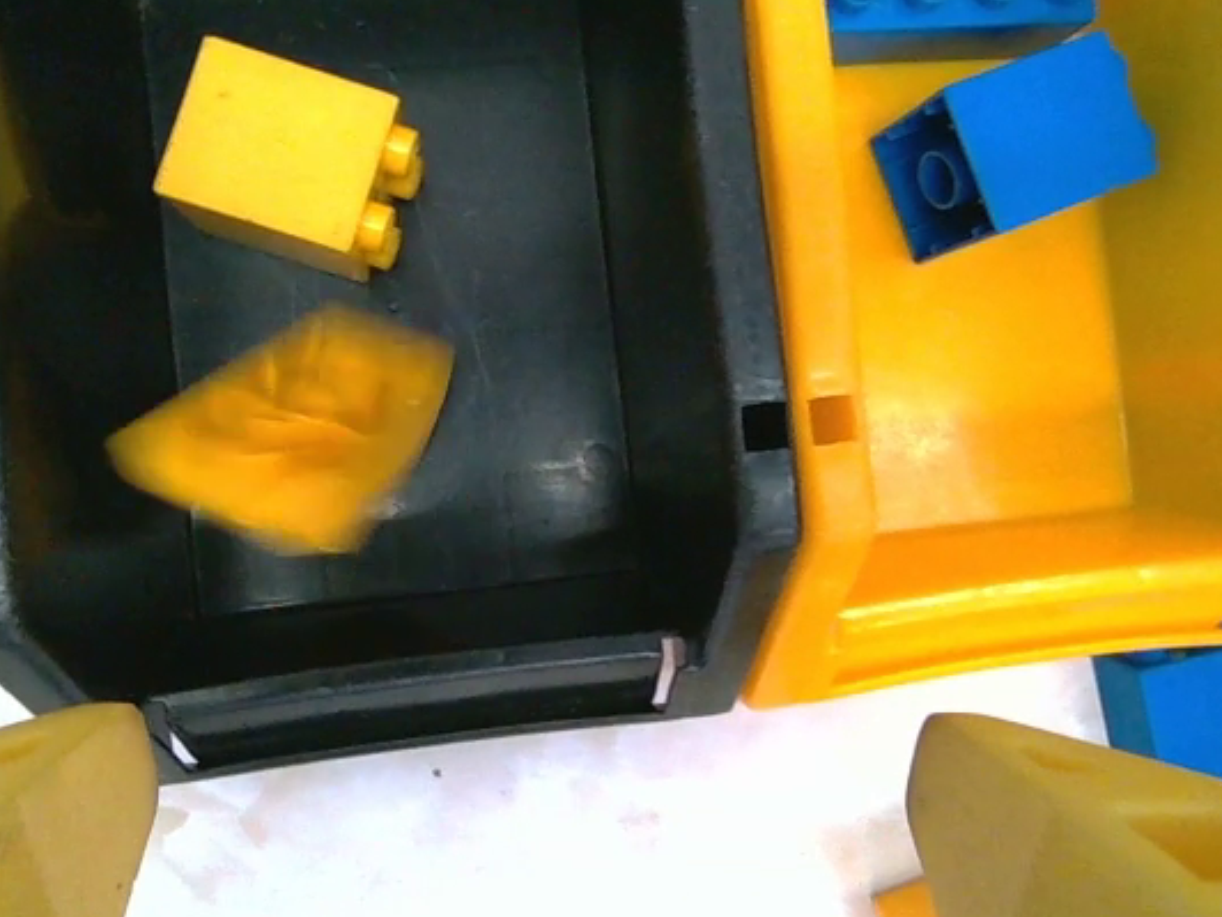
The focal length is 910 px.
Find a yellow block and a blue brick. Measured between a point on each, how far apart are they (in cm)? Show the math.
Yellow block: pixel (288, 159), depth ≈ 17.0 cm
Blue brick: pixel (1037, 136), depth ≈ 18.1 cm
Gap in the image plane ≈ 14.8 cm
Depth gap = 18.1 - 17.0 = 1.1 cm
Total distance = √(gap in the image plane² + depth gap²) = √(14.8² + 1.1²) = 14.8 cm
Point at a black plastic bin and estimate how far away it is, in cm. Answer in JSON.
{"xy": [577, 561], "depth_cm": 20.5}
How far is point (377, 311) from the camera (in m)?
0.202
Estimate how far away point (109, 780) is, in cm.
8.5
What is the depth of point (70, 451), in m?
0.145
